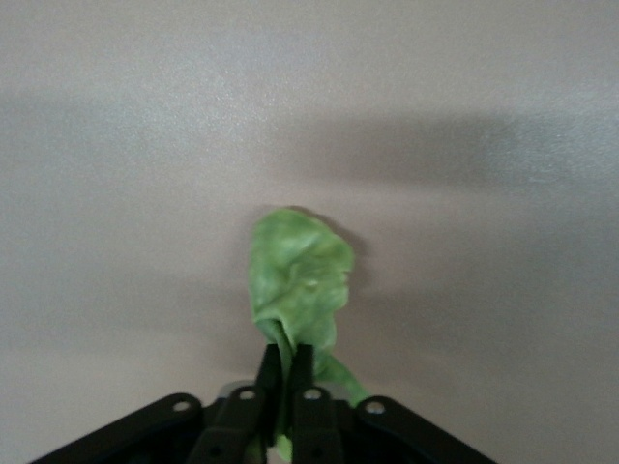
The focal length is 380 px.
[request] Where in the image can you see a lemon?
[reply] no lemon in view
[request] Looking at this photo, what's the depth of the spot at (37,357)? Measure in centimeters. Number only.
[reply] 22.0
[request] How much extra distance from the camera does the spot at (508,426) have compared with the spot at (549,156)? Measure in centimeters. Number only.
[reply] 4.0
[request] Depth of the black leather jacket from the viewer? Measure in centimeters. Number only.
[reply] not visible
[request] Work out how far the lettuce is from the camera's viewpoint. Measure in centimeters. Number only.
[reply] 16.9
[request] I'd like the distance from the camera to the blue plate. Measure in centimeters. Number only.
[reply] not visible
